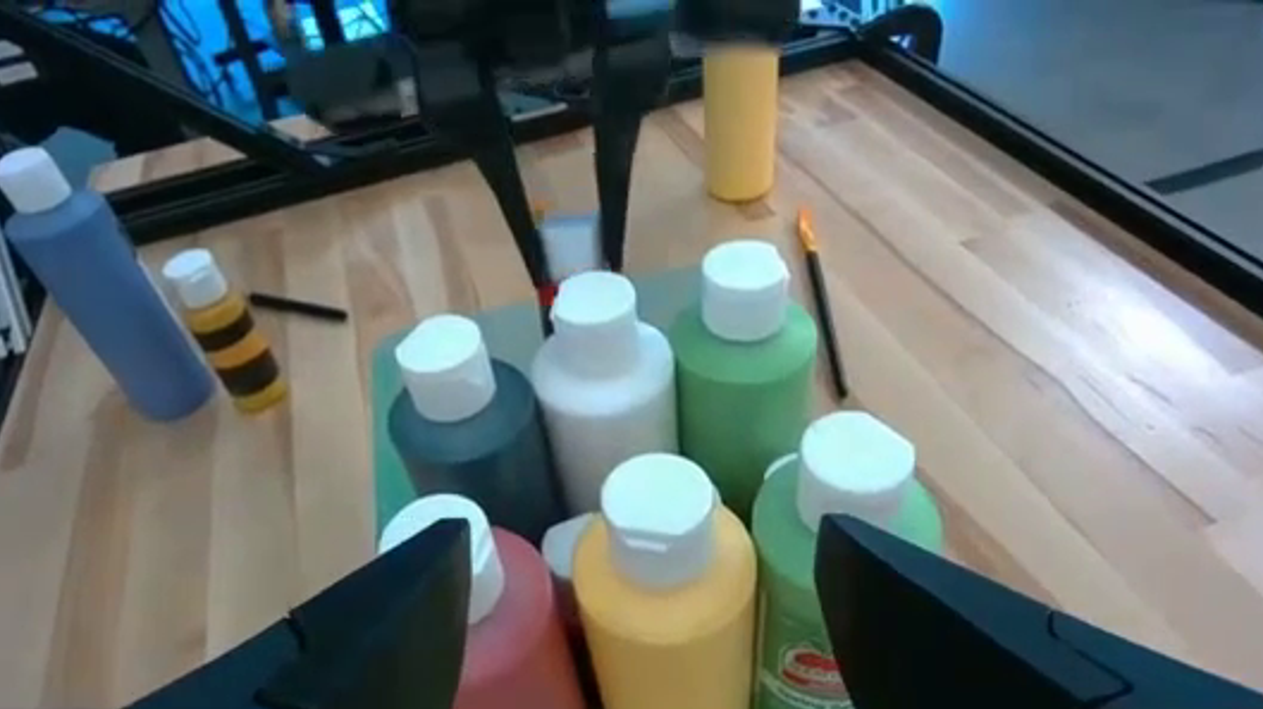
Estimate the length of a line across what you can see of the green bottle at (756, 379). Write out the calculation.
Physical span ≈ 4.4 cm
Endpoints: (676, 379), (810, 379)
Span in pixels = 810 − 676 = 134 px
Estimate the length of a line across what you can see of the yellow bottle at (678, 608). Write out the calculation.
Physical span ≈ 4.5 cm
Endpoints: (586, 630), (755, 591)
Span in pixels = √((755 − 586)² + (630 − 591)²) = 173 px
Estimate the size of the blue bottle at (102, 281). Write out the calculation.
Physical span ≈ 16.3 cm
Endpoints: (8, 153), (195, 407)
Span in pixels = √((195 − 8)² + (407 − 153)²) = 315 px
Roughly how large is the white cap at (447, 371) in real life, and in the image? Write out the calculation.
Physical span ≈ 3.4 cm
Endpoints: (429, 317), (463, 419)
Span in pixels = √((463 − 429)² + (419 − 317)²) = 108 px
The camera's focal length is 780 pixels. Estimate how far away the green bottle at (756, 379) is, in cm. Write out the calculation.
Distance = focal length × physical span / span in pixels = 780 × 4.4 / 134 = 25.6 cm
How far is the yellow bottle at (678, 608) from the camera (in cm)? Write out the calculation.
Distance = focal length × physical span / span in pixels = 780 × 4.5 / 173 = 20.3 cm
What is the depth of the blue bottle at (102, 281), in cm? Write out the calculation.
Distance = focal length × physical span / span in pixels = 780 × 16.3 / 315 = 40.4 cm
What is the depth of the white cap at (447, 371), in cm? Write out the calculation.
Distance = focal length × physical span / span in pixels = 780 × 3.4 / 108 = 24.6 cm
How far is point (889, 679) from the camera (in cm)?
8.8
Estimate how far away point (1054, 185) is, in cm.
53.8
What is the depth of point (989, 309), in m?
0.460
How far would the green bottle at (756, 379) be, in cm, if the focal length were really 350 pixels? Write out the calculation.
Distance = focal length × physical span / span in pixels = 350 × 4.4 / 134 = 11.5 cm
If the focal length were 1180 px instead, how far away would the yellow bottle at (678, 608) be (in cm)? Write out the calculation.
Distance = focal length × physical span / span in pixels = 1180 × 4.5 / 173 = 30.7 cm
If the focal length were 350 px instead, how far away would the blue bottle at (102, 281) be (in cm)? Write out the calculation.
Distance = focal length × physical span / span in pixels = 350 × 16.3 / 315 = 18.1 cm
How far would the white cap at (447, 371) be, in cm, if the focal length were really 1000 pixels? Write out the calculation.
Distance = focal length × physical span / span in pixels = 1000 × 3.4 / 108 = 31.5 cm
